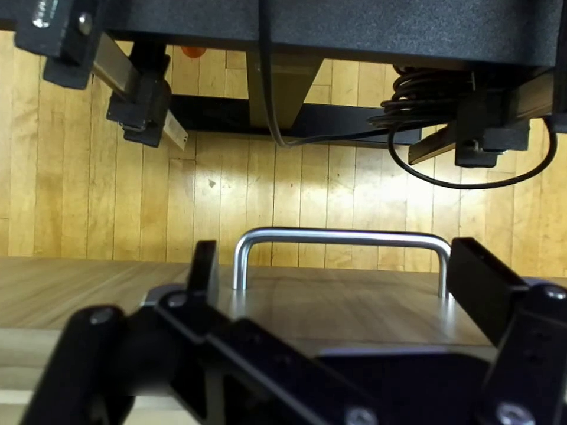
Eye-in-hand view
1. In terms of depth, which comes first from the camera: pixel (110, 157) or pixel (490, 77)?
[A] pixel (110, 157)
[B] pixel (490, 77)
[B]
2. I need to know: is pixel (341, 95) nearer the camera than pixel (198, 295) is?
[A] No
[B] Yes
[A]
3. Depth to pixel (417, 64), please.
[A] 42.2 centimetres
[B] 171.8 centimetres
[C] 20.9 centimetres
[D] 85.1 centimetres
[C]
